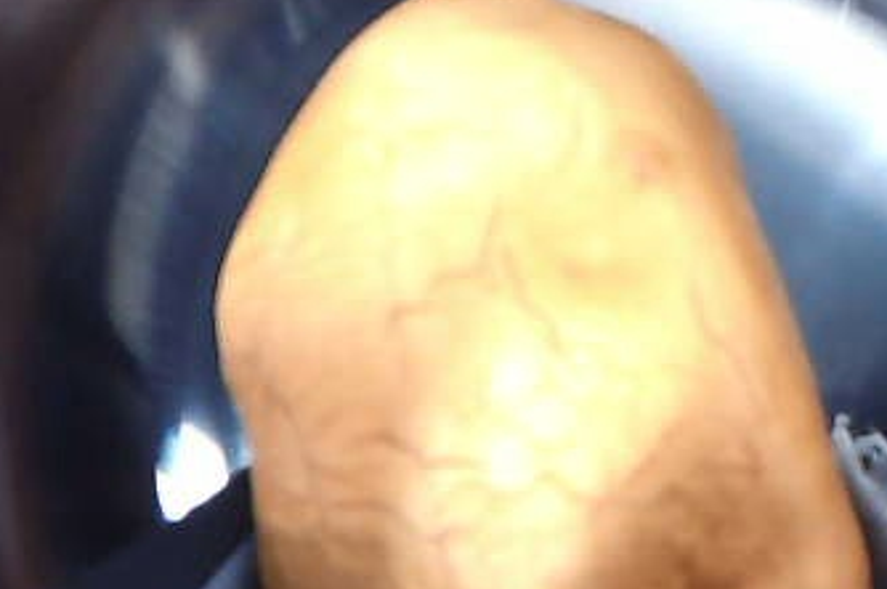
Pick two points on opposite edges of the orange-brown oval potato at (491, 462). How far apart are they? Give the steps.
Physical size ≈ 4.8 cm
Edges: (257, 534), (809, 367)
Apparent size = √((809 - 257)² + (534 - 367)²) = 577 px
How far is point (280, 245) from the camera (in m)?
0.097
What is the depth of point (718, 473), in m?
0.090
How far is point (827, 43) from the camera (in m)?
0.219
